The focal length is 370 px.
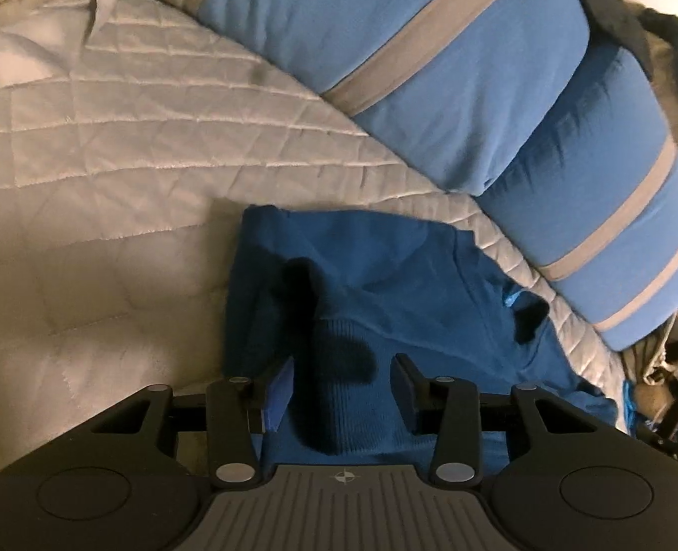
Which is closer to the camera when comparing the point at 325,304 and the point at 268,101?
the point at 325,304

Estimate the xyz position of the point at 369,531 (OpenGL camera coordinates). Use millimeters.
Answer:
(5, -40, -48)

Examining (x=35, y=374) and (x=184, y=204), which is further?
(x=184, y=204)

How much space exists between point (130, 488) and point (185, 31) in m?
0.355

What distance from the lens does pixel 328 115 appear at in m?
0.349

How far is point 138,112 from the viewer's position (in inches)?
8.25

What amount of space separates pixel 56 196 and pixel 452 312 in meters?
0.281

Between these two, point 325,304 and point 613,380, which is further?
point 613,380

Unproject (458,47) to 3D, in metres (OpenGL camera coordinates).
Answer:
(0.112, 0.217, -0.293)

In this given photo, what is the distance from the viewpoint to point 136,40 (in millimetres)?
230

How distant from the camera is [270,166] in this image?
26.9 cm

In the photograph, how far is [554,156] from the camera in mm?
387

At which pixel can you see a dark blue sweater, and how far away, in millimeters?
(398,274), 270 millimeters

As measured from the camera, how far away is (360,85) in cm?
32.8

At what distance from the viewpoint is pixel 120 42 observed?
0.219 metres

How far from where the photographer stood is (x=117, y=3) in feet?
0.726

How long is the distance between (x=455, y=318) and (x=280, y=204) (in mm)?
158

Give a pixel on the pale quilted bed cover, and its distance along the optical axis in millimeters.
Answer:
(98, 169), 176 millimeters

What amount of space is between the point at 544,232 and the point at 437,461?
1.575ft
